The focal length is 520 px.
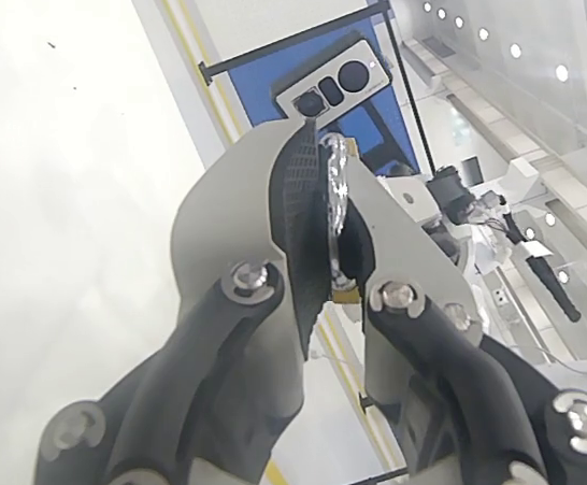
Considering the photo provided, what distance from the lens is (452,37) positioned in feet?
23.653

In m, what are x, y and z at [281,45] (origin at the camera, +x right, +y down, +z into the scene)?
(-0.074, -1.090, 2.774)

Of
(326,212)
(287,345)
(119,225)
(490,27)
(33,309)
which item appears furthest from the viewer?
(490,27)

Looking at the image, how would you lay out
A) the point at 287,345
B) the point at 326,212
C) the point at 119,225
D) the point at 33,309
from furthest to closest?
1. the point at 119,225
2. the point at 33,309
3. the point at 326,212
4. the point at 287,345

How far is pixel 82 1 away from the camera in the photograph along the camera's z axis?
0.471 m

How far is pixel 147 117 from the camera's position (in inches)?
21.96

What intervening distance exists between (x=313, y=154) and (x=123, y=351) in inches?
12.51

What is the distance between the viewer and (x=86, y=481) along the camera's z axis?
76 mm

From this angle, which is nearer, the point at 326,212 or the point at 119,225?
the point at 326,212

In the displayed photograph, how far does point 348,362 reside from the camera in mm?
4037

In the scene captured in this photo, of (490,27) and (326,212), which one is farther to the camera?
(490,27)

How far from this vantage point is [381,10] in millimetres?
2621

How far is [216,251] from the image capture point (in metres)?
0.104

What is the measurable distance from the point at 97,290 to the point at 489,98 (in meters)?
7.424

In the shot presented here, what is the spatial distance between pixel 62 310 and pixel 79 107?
17.4cm

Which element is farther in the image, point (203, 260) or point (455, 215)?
point (455, 215)

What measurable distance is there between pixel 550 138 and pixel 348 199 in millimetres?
7082

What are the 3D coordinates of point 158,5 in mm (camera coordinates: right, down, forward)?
(-731, -1263, 2687)

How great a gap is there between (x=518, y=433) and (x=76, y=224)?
361mm

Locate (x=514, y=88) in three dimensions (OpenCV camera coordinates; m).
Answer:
(2.993, -2.064, 6.527)

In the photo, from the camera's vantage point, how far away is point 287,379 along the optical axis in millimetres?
100

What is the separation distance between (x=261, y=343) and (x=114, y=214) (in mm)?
376

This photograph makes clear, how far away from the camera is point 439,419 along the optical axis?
0.080 m
